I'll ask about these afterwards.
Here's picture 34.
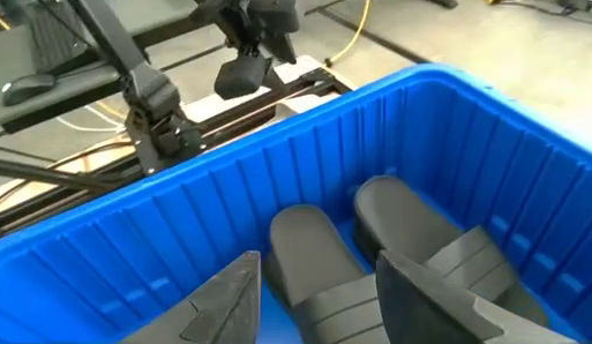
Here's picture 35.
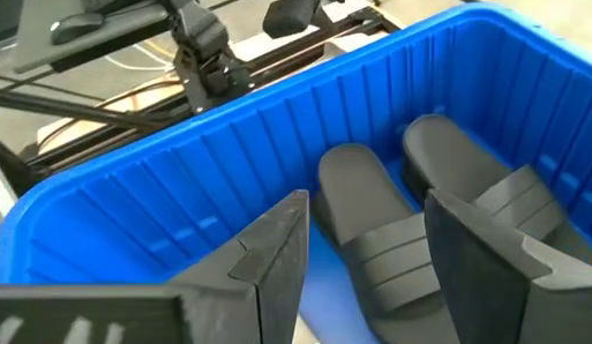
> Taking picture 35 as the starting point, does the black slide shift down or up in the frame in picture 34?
Down.
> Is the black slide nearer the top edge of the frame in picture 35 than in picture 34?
Yes.
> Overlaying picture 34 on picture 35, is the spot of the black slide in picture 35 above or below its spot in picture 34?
Above.
